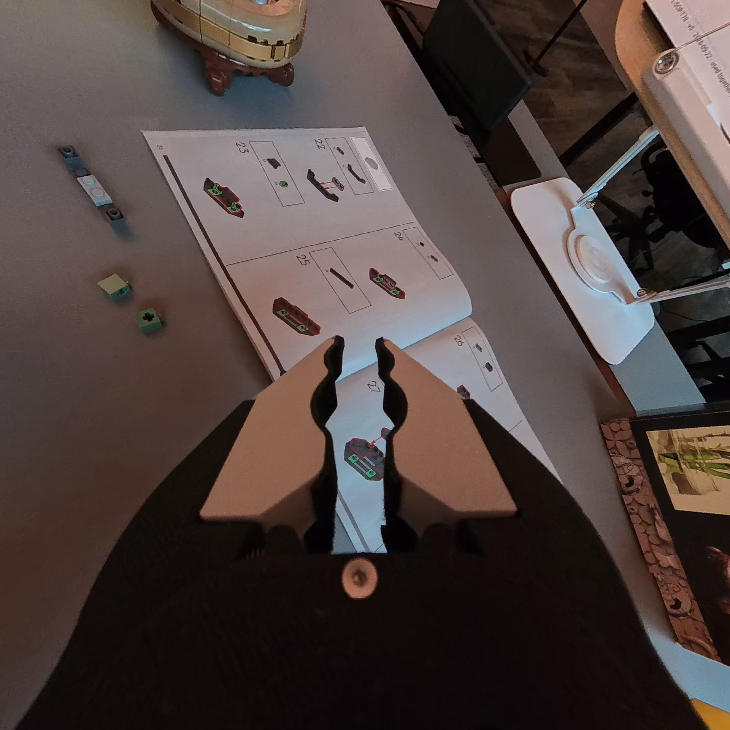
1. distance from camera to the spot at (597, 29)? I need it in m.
3.195
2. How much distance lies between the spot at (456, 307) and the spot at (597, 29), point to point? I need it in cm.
511.5
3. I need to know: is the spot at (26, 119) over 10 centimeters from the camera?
yes
